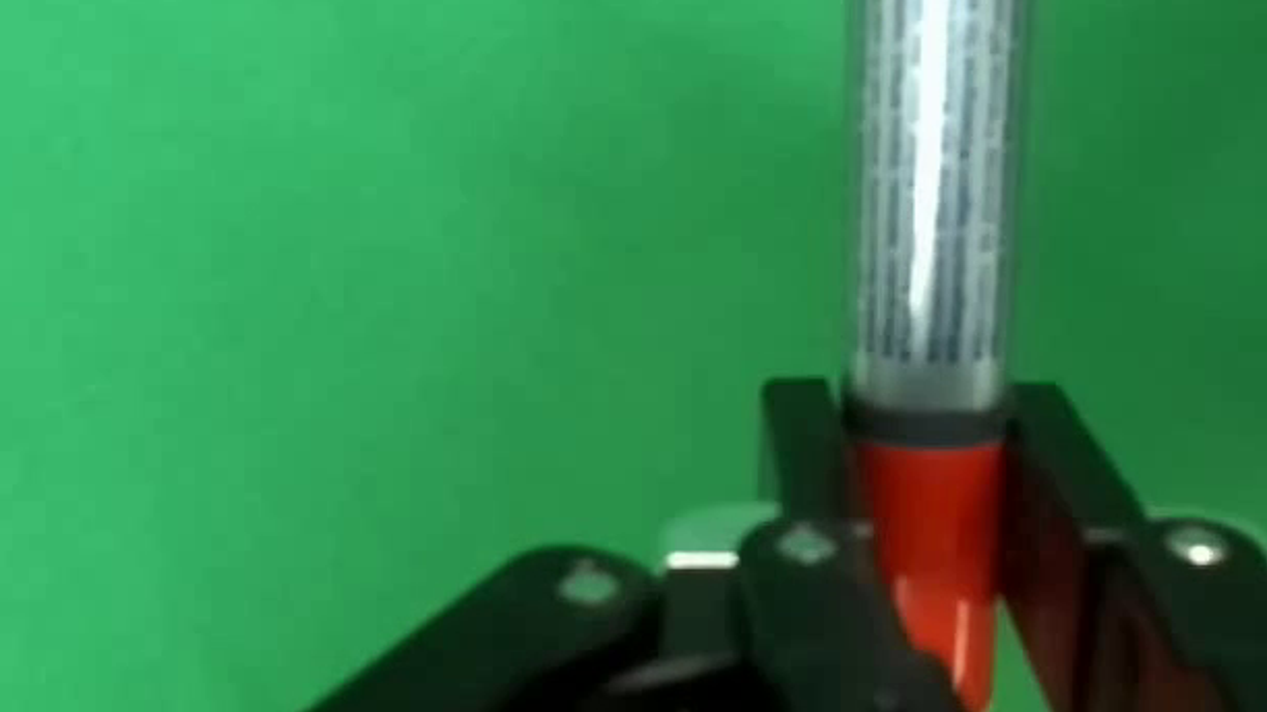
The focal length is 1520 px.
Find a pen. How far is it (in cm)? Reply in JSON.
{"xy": [945, 13], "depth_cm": 14.4}
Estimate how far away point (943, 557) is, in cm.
16.0
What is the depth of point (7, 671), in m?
0.324
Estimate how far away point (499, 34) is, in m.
0.271
